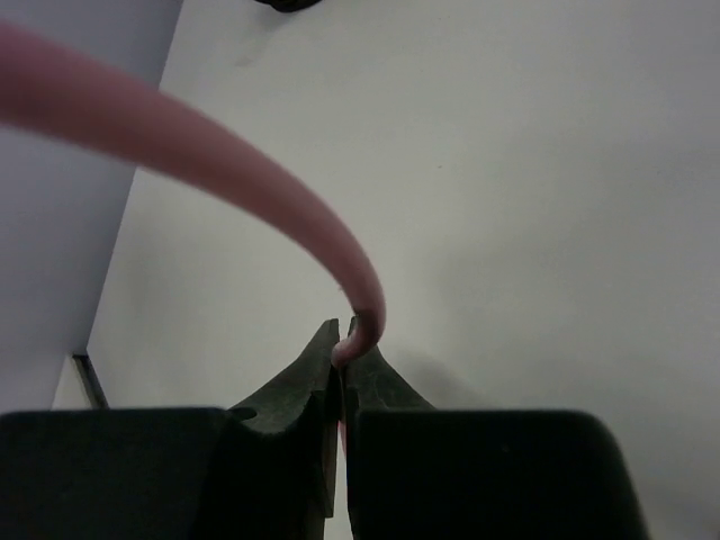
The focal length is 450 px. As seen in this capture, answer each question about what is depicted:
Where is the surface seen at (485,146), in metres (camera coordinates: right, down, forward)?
(0.051, -0.053, 0.185)

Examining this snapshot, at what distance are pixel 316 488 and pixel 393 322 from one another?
5.70 inches

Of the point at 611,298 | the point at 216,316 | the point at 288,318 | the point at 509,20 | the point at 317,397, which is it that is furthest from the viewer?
the point at 216,316

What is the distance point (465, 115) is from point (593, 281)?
93mm

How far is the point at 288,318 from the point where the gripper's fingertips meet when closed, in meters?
0.124

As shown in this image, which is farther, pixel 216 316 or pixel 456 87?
pixel 216 316

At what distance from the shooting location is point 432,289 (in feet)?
0.631

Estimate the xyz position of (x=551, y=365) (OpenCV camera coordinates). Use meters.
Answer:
(0.064, 0.031, 0.150)

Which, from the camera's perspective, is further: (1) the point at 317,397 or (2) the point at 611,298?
(2) the point at 611,298

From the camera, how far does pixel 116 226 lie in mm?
631

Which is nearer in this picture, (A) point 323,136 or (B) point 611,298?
(B) point 611,298

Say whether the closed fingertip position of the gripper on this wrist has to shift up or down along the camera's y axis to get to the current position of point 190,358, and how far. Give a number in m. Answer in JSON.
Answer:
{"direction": "down", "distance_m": 0.049}

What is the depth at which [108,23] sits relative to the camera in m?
0.552

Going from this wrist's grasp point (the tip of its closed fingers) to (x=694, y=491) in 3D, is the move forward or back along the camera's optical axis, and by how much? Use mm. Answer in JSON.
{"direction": "back", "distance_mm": 32}

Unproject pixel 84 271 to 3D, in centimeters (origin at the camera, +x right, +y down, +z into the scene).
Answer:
(-39.3, -0.2, 62.4)

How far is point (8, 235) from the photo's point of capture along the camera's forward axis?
560 millimetres

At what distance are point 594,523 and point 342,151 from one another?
243 mm

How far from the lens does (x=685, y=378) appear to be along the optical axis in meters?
0.123

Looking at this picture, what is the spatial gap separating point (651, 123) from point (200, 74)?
0.430 m

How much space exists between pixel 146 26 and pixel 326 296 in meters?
0.542

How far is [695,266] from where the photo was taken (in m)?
0.126

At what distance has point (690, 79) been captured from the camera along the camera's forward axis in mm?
135

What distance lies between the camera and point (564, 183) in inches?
6.21

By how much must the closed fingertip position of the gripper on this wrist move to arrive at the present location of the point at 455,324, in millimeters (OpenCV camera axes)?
(43, 2, 32)

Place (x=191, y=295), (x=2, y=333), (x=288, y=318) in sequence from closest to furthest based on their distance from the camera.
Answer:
(x=288, y=318) → (x=191, y=295) → (x=2, y=333)

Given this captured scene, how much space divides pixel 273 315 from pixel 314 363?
18.1cm

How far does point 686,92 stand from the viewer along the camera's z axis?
134 millimetres
